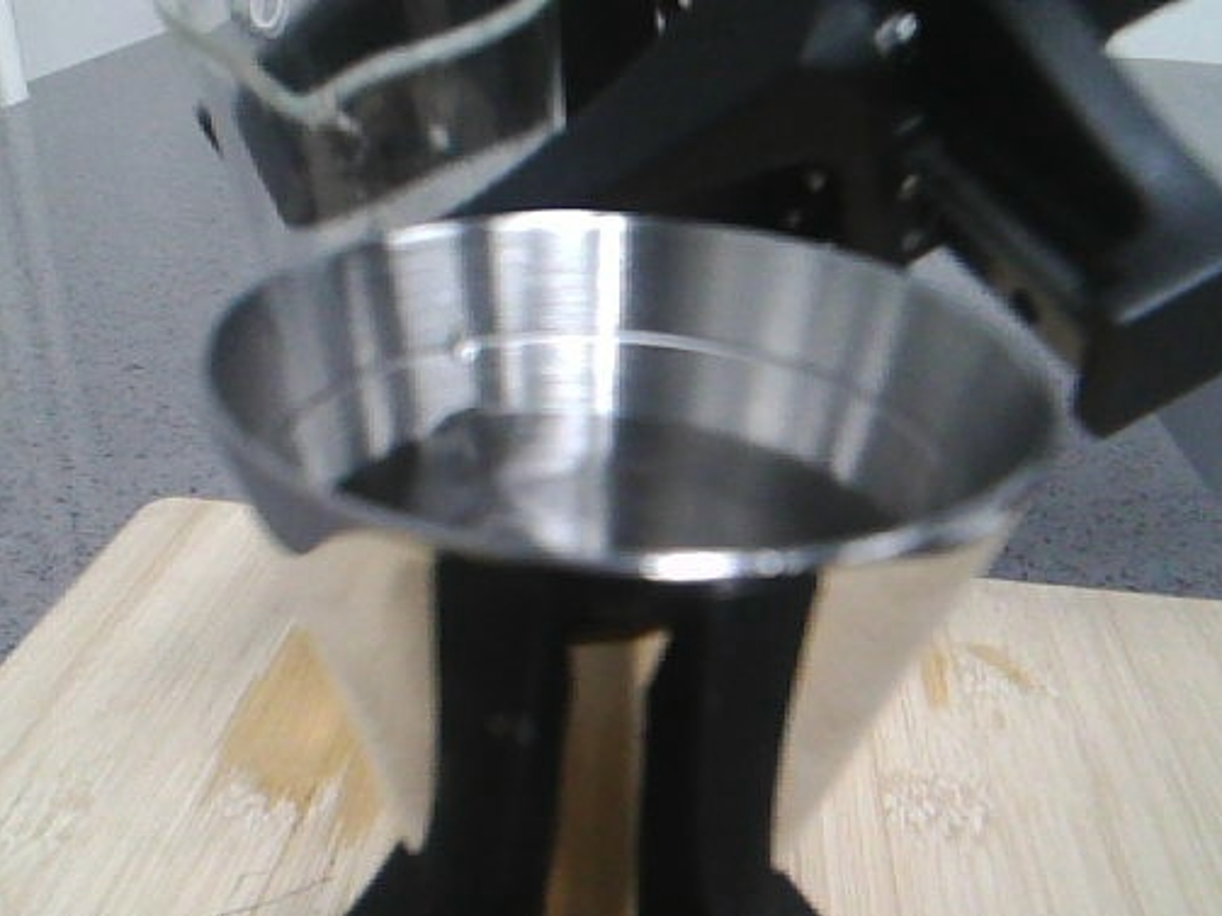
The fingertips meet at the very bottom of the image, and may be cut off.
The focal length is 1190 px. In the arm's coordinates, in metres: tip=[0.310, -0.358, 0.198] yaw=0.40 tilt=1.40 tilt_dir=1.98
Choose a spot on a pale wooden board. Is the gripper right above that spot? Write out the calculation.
Pale wooden board: at (1084, 837)
Spot straight below the gripper: (577, 875)
Offset right in the picture ≈ 0.092 m
Offset up in the picture ≈ 0.076 m
Picture right, in the arm's axes = (cos(yaw), sin(yaw)) = (cos(0.40), sin(0.40)) = (0.921, 0.389)
Picture up, in the arm's axes = (-sin(yaw), cos(yaw)) = (-0.389, 0.921)
Move = offset right × picture right + offset up × picture up = 0.092 × (0.921, 0.389) + 0.076 × (-0.389, 0.921) = (0.055, 0.106) m
New position = tip + move = (0.310, -0.358) + (0.055, 0.106) = (0.365, -0.252) m
Distance to move = √(0.055² + 0.106²) = 0.119 m
Lined up (within 0.02 m)? 0.119 ≥ 0.02, so no
